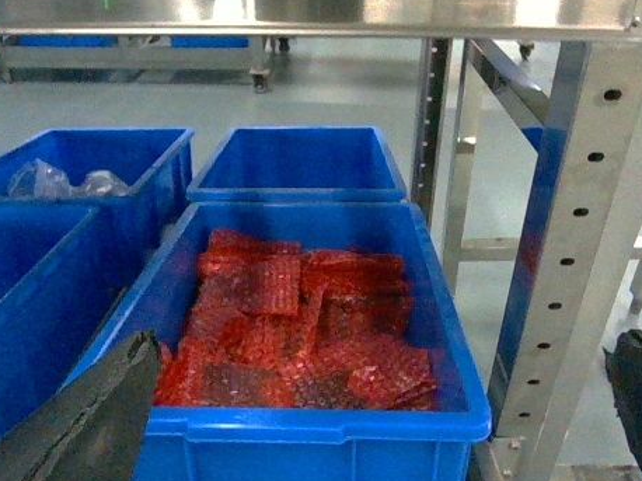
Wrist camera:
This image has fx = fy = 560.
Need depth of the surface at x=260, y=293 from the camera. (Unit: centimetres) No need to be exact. 75 cm
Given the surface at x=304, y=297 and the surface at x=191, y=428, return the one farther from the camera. the surface at x=304, y=297
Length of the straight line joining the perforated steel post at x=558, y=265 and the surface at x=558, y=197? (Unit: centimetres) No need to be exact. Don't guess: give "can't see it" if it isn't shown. 7 cm
